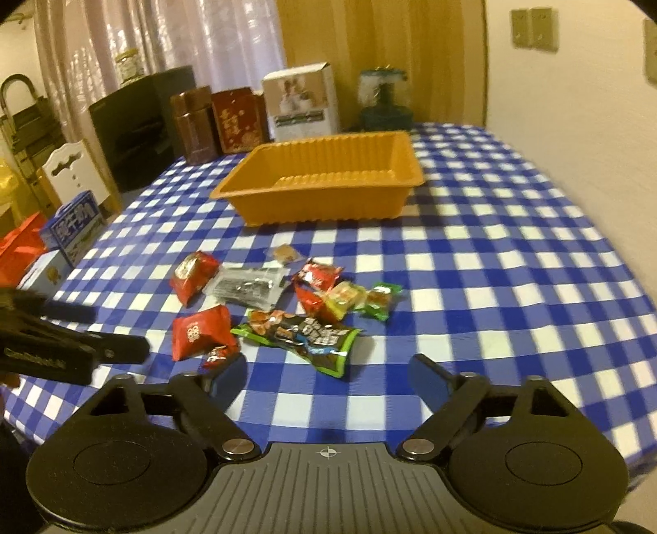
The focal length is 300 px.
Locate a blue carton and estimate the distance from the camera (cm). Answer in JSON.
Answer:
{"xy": [75, 224], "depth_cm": 74.1}

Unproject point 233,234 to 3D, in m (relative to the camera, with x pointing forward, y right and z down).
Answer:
(0.422, -0.136, -0.070)

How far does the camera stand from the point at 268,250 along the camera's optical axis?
0.38 metres

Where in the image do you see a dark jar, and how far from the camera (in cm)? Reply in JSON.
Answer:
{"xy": [384, 101], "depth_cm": 57.8}

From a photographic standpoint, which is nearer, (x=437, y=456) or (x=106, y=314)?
(x=437, y=456)

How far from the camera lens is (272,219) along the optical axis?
1.368 ft

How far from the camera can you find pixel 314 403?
0.22m

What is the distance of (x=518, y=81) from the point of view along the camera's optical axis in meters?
0.46

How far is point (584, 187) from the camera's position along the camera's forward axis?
34.7 cm

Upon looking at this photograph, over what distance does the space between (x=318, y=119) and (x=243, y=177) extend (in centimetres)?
25.9

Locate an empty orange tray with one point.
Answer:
(324, 181)

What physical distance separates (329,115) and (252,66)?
1.13 metres

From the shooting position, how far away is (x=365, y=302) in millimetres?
276

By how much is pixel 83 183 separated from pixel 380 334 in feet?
5.41

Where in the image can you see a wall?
(575, 103)

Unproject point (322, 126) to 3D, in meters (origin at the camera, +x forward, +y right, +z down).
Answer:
(0.602, -0.012, -0.339)

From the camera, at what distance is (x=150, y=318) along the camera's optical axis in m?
0.31

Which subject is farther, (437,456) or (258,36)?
(258,36)

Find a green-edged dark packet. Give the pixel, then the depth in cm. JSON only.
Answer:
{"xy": [301, 331], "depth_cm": 24.7}

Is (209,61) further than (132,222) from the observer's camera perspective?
Yes

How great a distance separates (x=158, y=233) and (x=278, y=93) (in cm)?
38.0

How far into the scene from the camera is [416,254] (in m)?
0.34

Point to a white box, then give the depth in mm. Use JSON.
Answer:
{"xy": [303, 101], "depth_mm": 565}
